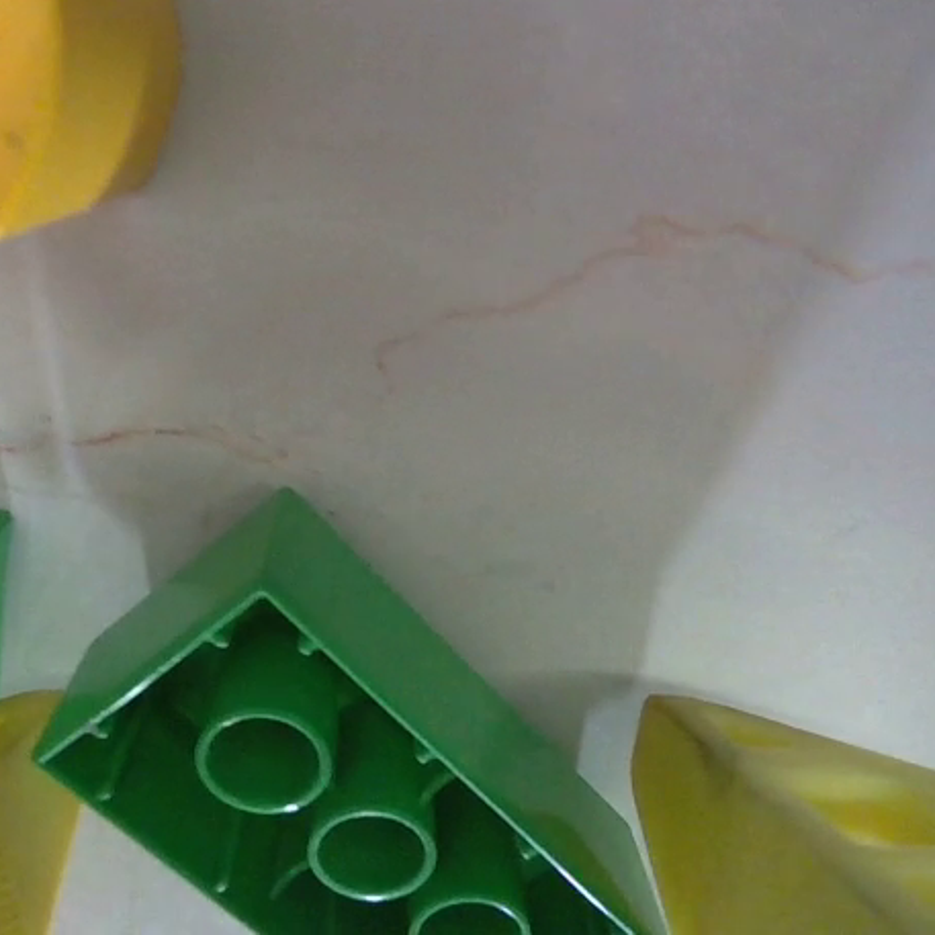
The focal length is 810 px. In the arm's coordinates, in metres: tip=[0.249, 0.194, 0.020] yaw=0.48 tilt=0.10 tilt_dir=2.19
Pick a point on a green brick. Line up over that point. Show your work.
Green brick: at (275, 725)
Going straight down, the gripper lands at: (361, 731)
Gap right in the image ≈ -0.009 m
Gap up in the image ≈ 0.008 m
Image right, in the arm's axes = (cos(yaw), sin(yaw)) = (cos(0.48), sin(0.48)) = (0.887, 0.462)
Image up, in the arm's axes = (-sin(yaw), cos(yaw)) = (-0.462, 0.887)
Move = gap right * image right + gap up * image up = -0.009 * (0.887, 0.462) + 0.008 * (-0.462, 0.887) = (-0.012, 0.003) m
New position = tip + move = (0.249, 0.194) + (-0.012, 0.003) = (0.237, 0.197) m
Distance to move = sqrt((-0.012)^2 + 0.003^2) = 0.012 m
Lined up before moving (within 0.02 m)? 0.012 < 0.02, so yes
